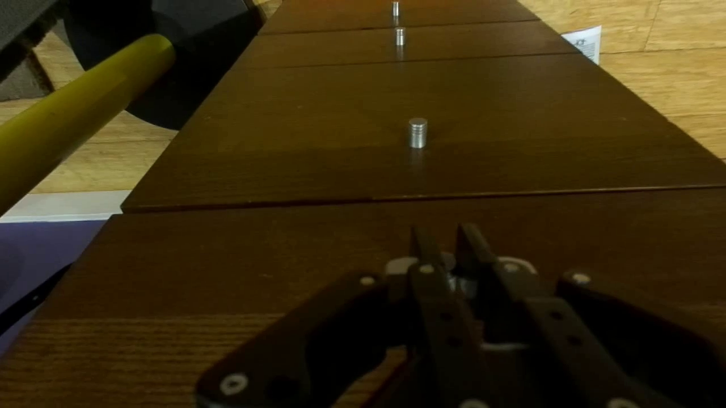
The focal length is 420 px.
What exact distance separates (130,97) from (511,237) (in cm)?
60.3

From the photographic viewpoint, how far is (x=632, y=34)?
766mm

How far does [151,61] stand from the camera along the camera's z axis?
0.666m

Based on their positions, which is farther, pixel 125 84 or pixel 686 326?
pixel 125 84

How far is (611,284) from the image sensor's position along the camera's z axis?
0.386 ft

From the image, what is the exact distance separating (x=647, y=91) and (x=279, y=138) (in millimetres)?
841

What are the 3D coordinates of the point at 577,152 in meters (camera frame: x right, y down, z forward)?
(0.133, -0.034, 0.262)

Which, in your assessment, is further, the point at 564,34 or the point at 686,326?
the point at 564,34

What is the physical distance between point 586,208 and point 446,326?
16.0 centimetres

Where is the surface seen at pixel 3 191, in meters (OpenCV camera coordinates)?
(-0.338, -0.013, 0.389)

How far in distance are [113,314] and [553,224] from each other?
20.7 cm

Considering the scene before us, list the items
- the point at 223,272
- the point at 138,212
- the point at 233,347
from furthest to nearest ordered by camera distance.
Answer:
1. the point at 138,212
2. the point at 223,272
3. the point at 233,347

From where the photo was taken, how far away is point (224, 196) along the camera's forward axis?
0.243m

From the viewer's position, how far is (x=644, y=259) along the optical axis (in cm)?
18.7

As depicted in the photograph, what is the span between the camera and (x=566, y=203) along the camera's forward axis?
8.73 inches

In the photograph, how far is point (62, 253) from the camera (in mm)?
852

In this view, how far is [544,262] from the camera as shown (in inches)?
7.42

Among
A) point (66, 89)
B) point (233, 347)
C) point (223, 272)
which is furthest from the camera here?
point (66, 89)

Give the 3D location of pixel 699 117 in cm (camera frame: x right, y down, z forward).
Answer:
(69.2, -18.4, 86.6)

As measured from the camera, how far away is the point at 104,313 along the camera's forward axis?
0.179 m

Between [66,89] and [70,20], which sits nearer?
[66,89]

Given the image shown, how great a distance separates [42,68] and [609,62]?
3.619 ft

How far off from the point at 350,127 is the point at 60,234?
0.884 metres
